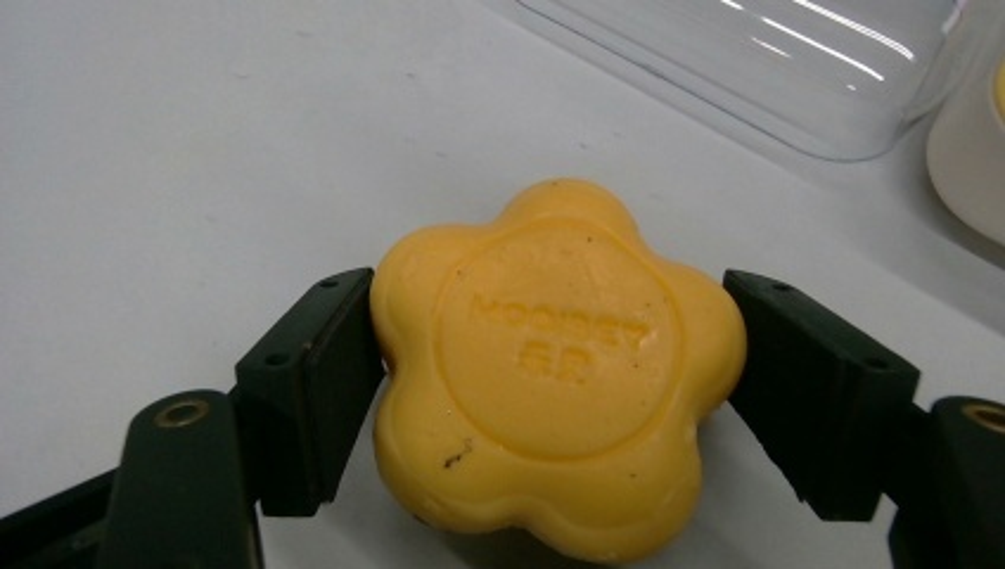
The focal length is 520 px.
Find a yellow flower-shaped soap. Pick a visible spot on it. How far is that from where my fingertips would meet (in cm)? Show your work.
Where the fingertips would meet: at (542, 314), depth ≈ 11.2 cm
Yellow flower-shaped soap: at (562, 342), depth ≈ 6.7 cm
Forward = object depth - fingertip depth = 6.7 - 11.2 = -4.5 cm
Right of the fingertips ≈ -0.1 cm
Down from the fingertips ≈ 0.1 cm
Distance = sqrt(forward^2 + right^2 + down^2) = sqrt((-4.5)^2 + (-0.1)^2 + 0.1^2) = 4.5 cm
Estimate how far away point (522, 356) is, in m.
0.067
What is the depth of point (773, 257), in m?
0.124
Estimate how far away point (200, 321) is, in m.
0.114
